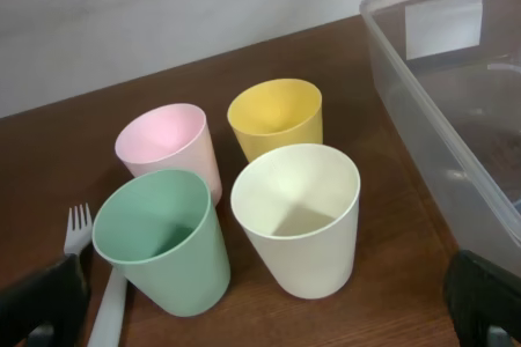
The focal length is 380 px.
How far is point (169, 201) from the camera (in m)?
0.277
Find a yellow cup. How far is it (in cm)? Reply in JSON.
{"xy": [274, 115], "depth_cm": 33.8}
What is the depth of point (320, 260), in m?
0.216
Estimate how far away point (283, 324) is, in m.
0.246
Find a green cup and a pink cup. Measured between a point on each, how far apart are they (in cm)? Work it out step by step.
Green cup: at (159, 242), depth: about 29.1 cm
Pink cup: at (164, 140), depth: about 34.0 cm
Gap in the image plane: about 8.0 cm
Depth gap = 34.0 - 29.1 = 4.9 cm
Total distance = sqrt(gap in the image plane^2 + depth gap^2) = sqrt(8.0^2 + 4.9^2) = 9.4 cm
